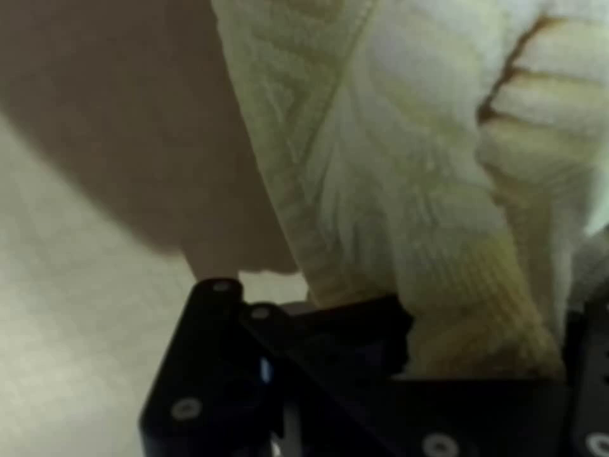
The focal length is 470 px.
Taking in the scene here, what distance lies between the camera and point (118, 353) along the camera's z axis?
0.179 meters

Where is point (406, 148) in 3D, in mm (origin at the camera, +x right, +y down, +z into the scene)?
(25, -20, 114)

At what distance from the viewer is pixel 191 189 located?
154mm

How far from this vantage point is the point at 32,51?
0.145 m

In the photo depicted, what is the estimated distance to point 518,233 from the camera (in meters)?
0.111

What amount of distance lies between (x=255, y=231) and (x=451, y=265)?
6.8cm

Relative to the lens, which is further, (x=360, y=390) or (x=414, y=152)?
(x=414, y=152)

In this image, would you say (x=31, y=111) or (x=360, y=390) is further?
(x=31, y=111)

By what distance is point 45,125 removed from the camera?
0.501 ft

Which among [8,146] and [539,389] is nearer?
[539,389]

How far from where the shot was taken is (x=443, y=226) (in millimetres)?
113

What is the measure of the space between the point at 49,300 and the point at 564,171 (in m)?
0.173

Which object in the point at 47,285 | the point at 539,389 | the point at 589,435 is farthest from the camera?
the point at 47,285

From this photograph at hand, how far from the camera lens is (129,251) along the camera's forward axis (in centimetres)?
16.4

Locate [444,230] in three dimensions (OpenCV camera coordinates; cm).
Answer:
(3.5, 0.0, 11.3)

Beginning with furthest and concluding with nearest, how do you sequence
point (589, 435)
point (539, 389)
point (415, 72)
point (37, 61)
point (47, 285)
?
point (47, 285)
point (37, 61)
point (415, 72)
point (539, 389)
point (589, 435)

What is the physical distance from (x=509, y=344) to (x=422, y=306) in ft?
0.076

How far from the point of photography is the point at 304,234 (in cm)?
13.6

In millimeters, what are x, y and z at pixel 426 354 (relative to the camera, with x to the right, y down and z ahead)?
(31, 32, 117)

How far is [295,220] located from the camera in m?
0.135

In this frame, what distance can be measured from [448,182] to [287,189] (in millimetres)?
45

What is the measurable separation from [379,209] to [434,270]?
21 mm
